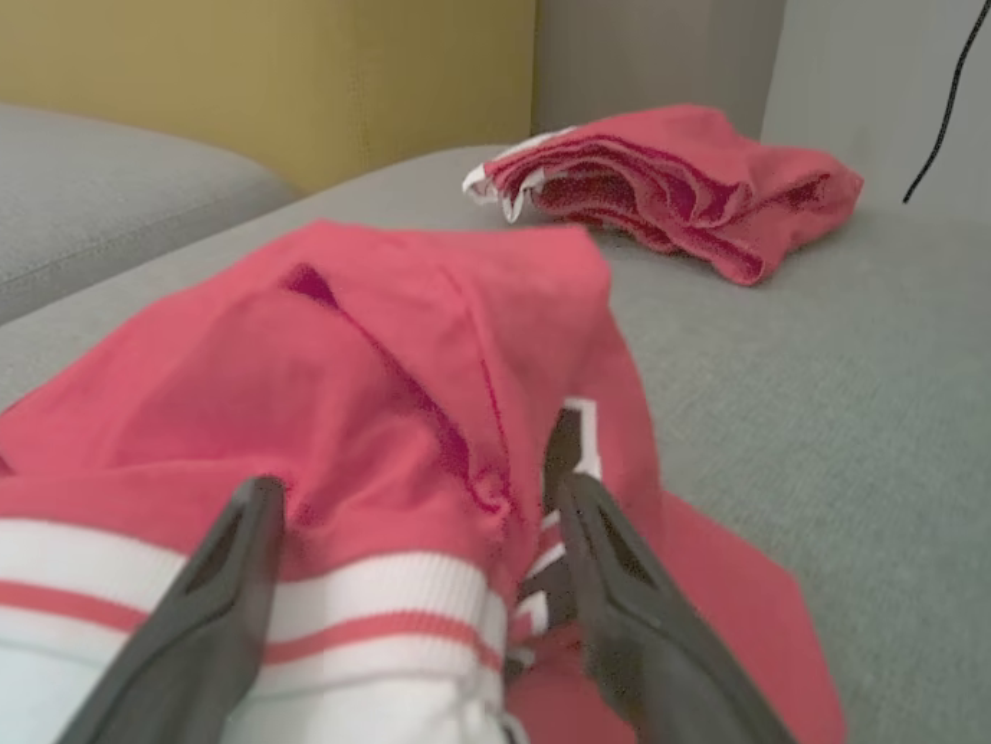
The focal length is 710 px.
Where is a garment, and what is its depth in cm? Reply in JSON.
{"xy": [655, 174], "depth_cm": 32.0}
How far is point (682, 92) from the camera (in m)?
0.76
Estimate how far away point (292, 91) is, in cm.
67.8
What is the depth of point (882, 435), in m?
0.24
